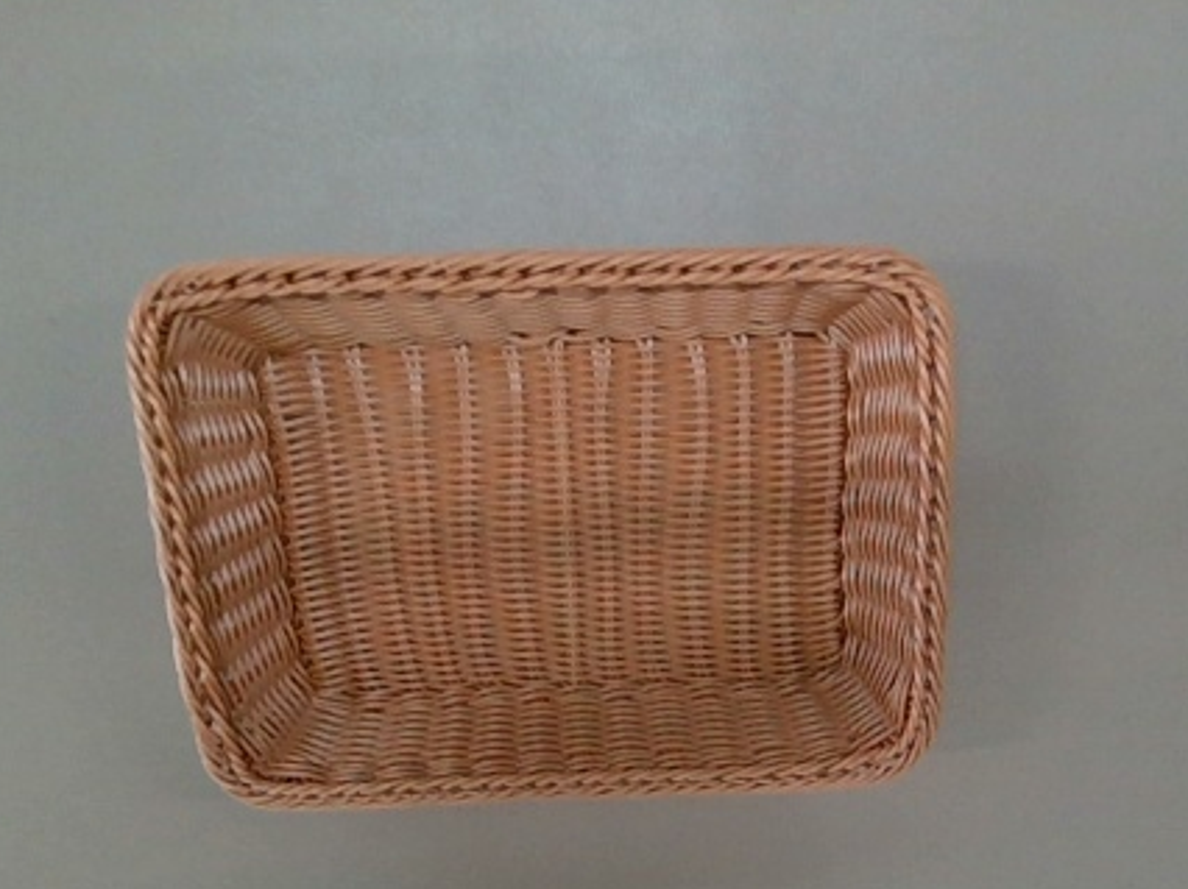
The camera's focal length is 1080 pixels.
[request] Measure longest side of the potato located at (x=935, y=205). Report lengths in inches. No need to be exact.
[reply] not in frame
